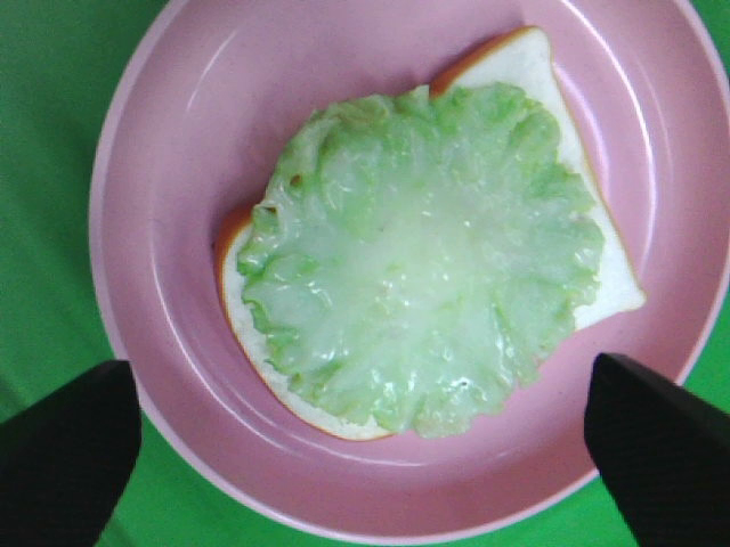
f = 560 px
I'm trying to aim at the plate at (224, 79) — tell me the sideways and up/down shift. No need to be exact. Left: 4 centimetres, up: 6 centimetres.
How much reach is still needed along the approach axis to get level with the plate? No need to be exact. 7 centimetres.
